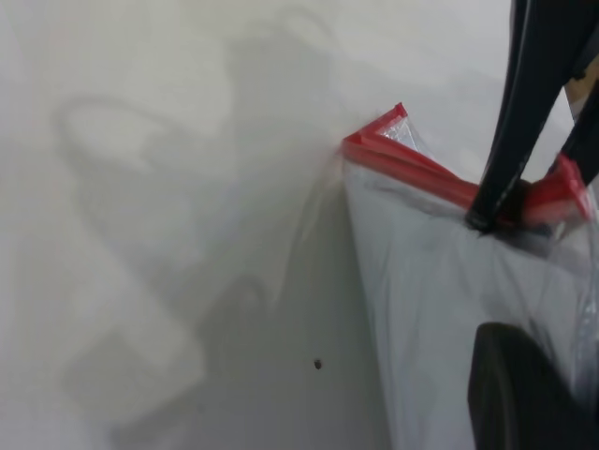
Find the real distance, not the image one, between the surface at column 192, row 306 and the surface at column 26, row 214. around 7.3cm
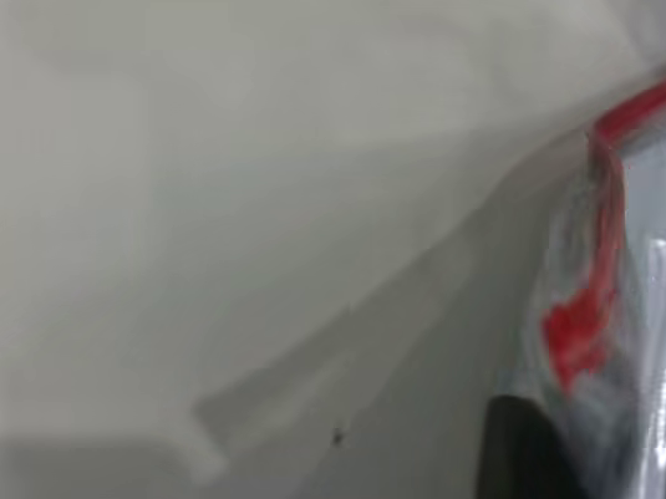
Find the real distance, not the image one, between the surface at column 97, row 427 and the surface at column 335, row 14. around 13.9cm
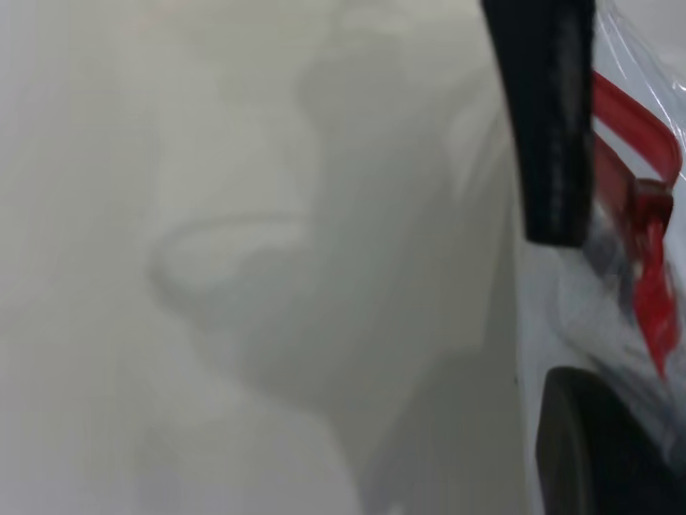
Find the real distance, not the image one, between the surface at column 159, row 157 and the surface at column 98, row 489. around 15.3cm
